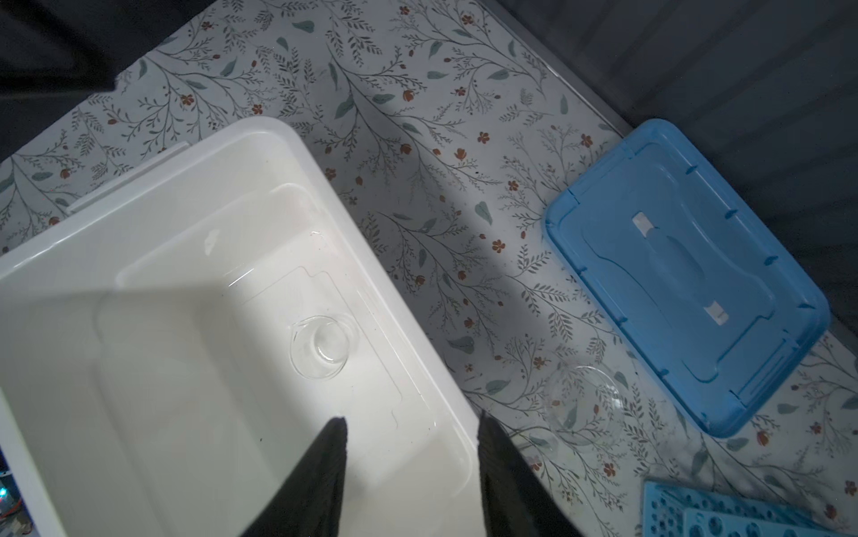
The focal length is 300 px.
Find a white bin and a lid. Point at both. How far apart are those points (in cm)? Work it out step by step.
White bin: at (129, 409), depth ≈ 24.2 cm
Lid: at (716, 308), depth ≈ 38.5 cm
Gap across the image ≈ 62.0 cm
Depth gap = 38.5 - 24.2 = 14.3 cm
Straight-line distance = √(gap across the image² + depth gap²) = √(62.0² + 14.3²) = 63.6 cm
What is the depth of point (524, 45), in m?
0.441
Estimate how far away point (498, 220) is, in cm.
39.6
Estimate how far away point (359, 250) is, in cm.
20.2
